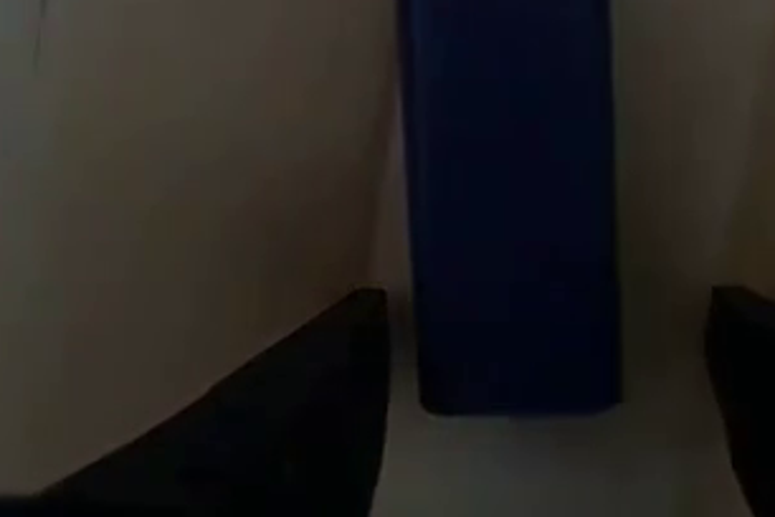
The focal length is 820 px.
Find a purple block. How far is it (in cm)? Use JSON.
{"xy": [500, 69], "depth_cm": 9.0}
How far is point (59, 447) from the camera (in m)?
0.119
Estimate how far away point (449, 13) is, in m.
0.090
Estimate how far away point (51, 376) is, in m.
0.117
